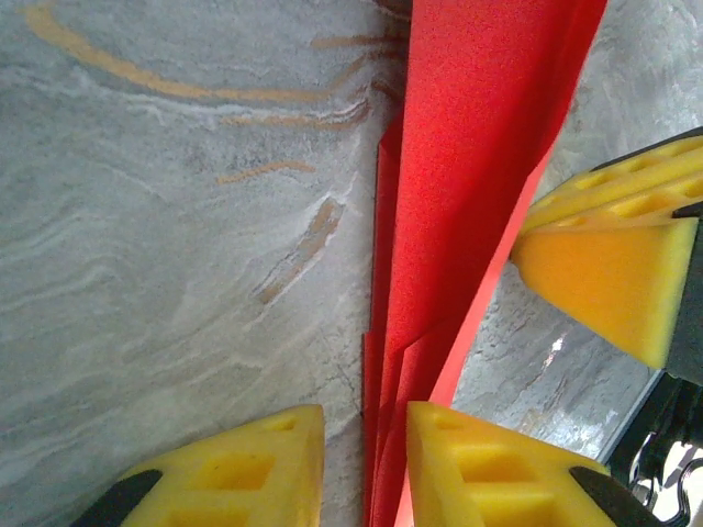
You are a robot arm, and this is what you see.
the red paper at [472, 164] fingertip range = 7 centimetres
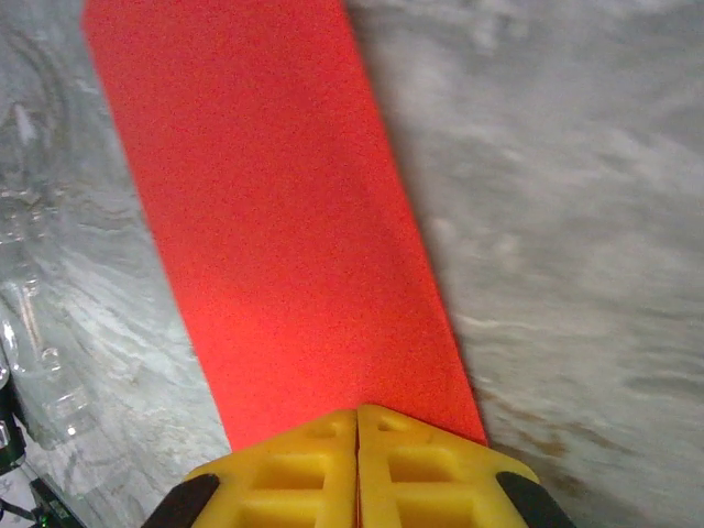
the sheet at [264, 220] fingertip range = 5 centimetres
